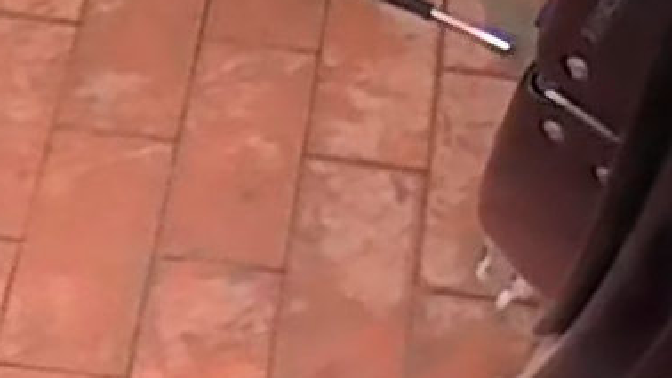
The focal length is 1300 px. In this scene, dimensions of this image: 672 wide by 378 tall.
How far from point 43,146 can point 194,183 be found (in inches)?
7.54

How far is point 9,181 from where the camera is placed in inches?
60.74

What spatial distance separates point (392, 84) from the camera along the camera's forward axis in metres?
1.614

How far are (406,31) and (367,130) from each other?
149mm

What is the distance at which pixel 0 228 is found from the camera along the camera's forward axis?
1.511m

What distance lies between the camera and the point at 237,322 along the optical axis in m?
1.468

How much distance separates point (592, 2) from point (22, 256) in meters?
1.130

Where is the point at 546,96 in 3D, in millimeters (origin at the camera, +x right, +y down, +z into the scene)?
(91, -40, 556)

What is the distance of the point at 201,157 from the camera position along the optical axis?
1.562m

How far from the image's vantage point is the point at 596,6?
0.471 meters

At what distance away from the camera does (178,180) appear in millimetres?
1552

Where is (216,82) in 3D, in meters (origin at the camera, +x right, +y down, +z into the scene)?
(-0.149, -0.133, 1.617)

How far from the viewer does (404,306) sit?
1.503 m

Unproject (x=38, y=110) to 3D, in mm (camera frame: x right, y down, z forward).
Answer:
(-362, -96, 1589)

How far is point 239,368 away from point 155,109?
0.355m

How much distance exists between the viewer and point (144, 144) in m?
1.576

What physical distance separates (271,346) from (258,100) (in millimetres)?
322

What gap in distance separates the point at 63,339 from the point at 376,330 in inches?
13.80
